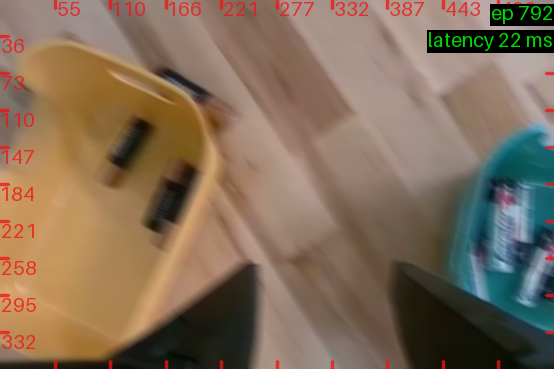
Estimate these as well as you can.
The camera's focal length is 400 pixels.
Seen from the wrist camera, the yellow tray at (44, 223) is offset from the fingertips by 159mm to the left.
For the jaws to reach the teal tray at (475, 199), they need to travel 68mm to the right, 1mm up and 67mm forward.
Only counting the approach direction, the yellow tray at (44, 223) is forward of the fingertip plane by 120mm.
